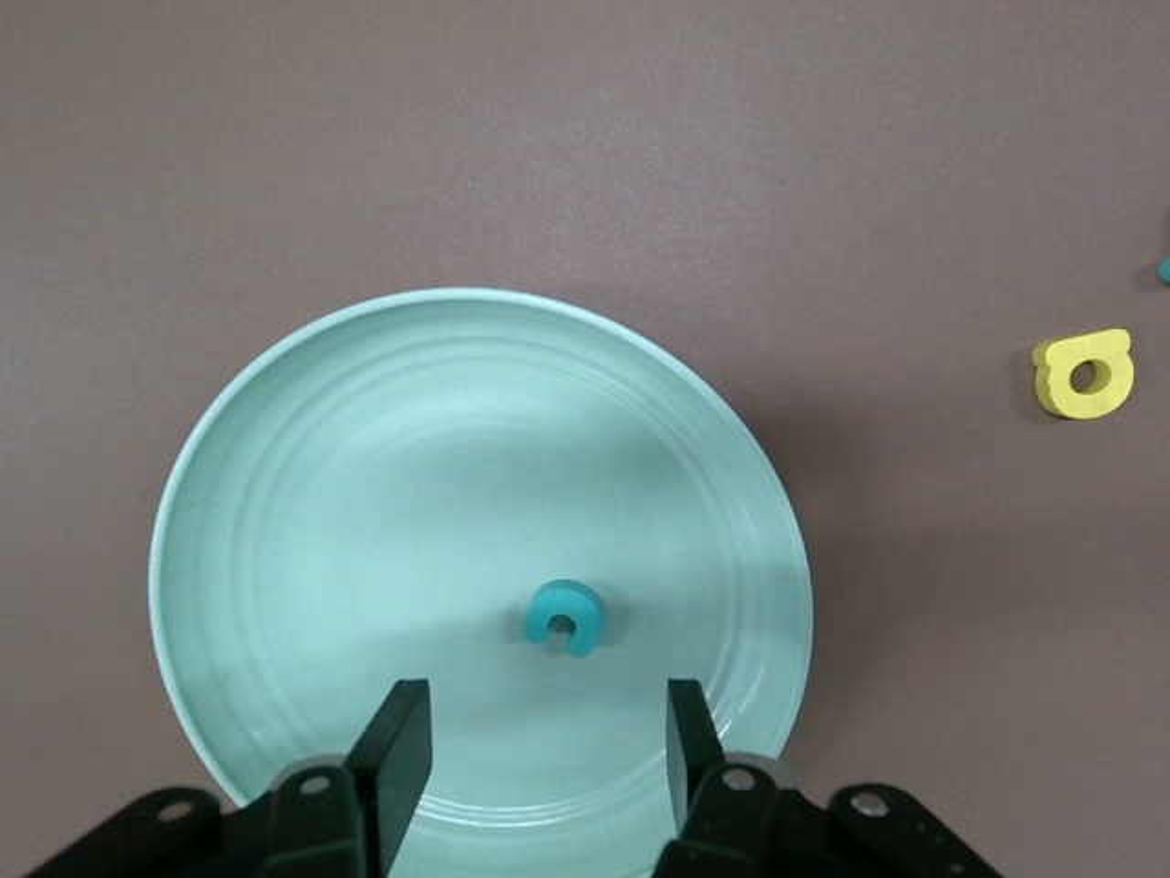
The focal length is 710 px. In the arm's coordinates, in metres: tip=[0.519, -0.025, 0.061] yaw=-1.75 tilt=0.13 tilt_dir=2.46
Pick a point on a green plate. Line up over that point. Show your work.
Green plate: at (368, 551)
Where the gripper would land: (569, 608)
Offset right in the image ≈ -0.065 m
Offset up in the image ≈ 0.017 m
Image right, in the arm's axes = (cos(yaw), sin(yaw)) = (cos(-1.75), sin(-1.75)) = (-0.178, -0.984)
Image up, in the arm's axes = (-sin(yaw), cos(yaw)) = (0.984, -0.178)
Move = offset right · image right + offset up · image up = -0.065 · (-0.178, -0.984) + 0.017 · (0.984, -0.178) = (0.028, 0.061) m
New position = tip + move = (0.519, -0.025) + (0.028, 0.061) = (0.547, 0.036) m
Distance to move = √(0.028² + 0.061²) = 0.067 m
Already lined up (within 0.02 m)? 0.067 ≥ 0.02, so no
